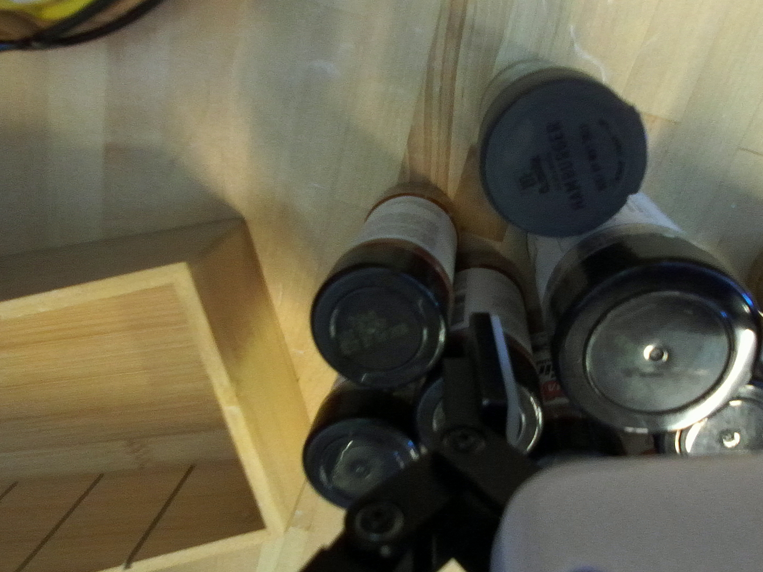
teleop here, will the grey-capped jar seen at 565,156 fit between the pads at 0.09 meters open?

yes

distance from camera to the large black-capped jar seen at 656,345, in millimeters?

about 148 millimeters

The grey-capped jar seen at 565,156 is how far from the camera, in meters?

about 0.146 meters

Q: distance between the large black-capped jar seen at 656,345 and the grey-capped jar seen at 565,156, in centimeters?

about 5.5 centimeters

